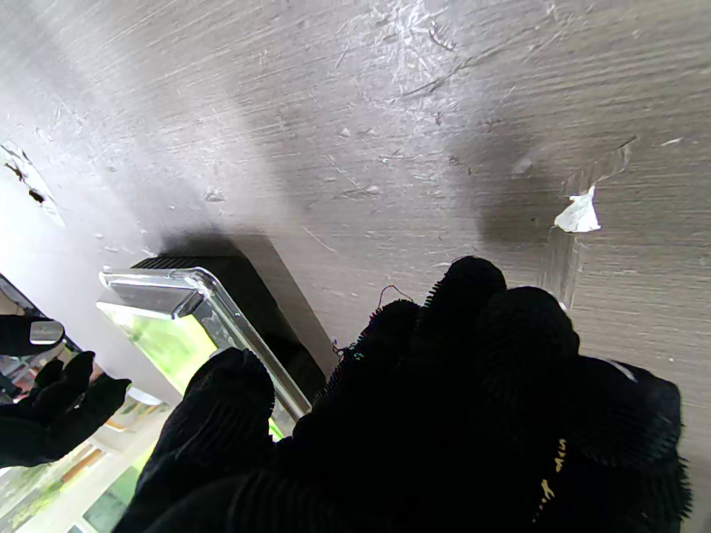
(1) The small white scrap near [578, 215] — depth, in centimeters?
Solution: ~13.0 cm.
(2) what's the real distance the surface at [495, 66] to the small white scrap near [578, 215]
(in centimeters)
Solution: ~5.3 cm.
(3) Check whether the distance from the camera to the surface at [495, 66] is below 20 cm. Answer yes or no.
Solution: Yes.
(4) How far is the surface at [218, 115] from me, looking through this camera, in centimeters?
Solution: ~18.4 cm.
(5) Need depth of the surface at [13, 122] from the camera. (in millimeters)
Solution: ~299 mm.
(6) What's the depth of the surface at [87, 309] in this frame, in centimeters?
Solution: ~59.0 cm.
